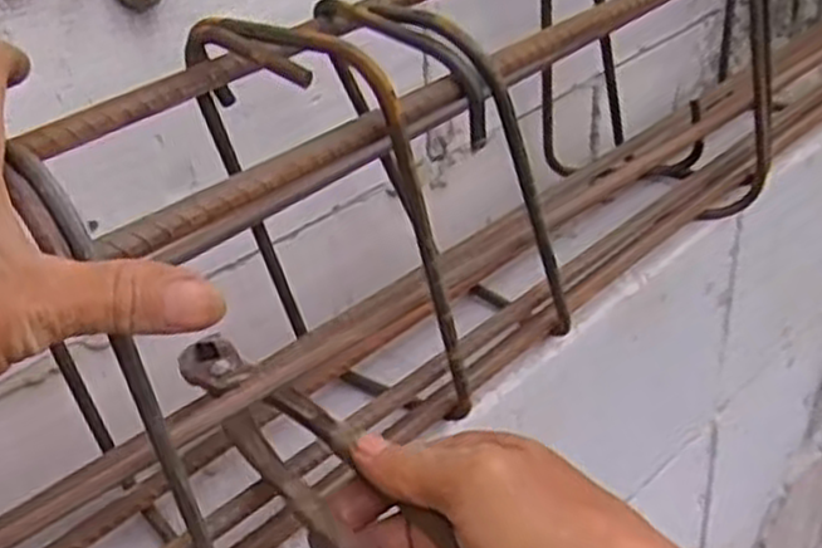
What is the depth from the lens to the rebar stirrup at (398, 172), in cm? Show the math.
Edge pixels: (184, 58), (465, 369)
Actual span across the line of sight ≈ 20.1 cm
Span in pixels = √((465 - 184)² + (369 - 58)²) = 419 px
Focal length ≈ 960 px
Distance from the camera = focal length × actual span / span in pixels = 960 × 20.1 / 419 = 46.1 cm
